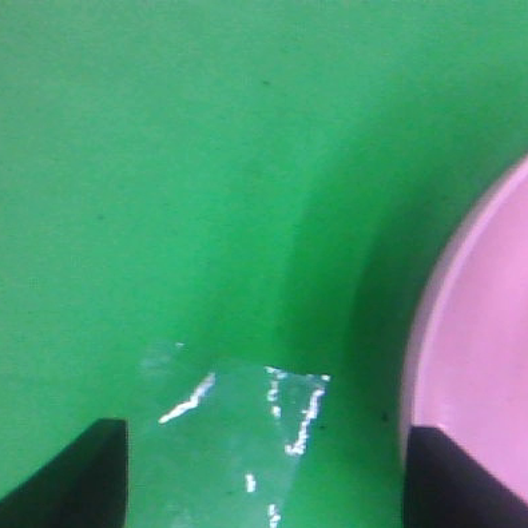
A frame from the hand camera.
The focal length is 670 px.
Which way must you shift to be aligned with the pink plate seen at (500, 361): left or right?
Right, no doubt.
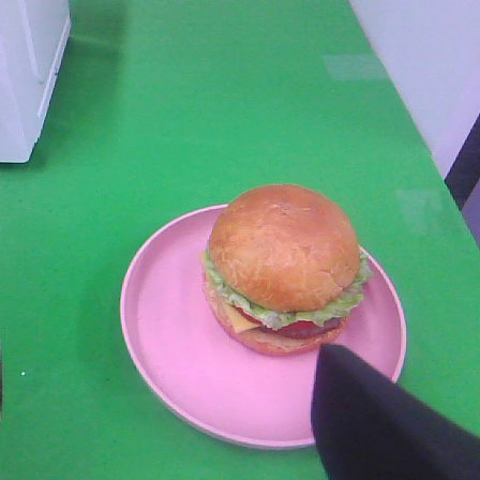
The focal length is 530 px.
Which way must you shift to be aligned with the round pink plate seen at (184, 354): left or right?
Right, no doubt.
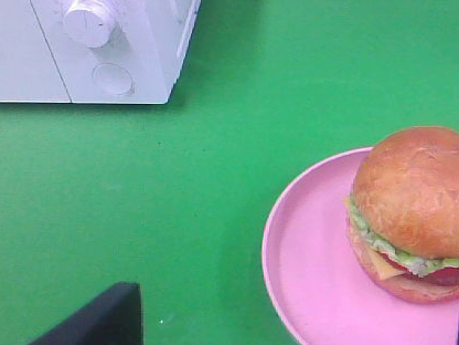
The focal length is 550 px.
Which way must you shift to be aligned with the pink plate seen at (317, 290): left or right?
Right, no doubt.
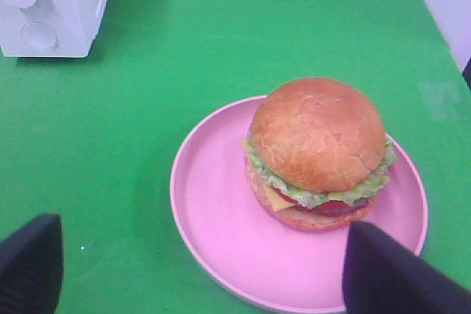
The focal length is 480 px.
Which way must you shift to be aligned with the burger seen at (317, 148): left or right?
Right, no doubt.
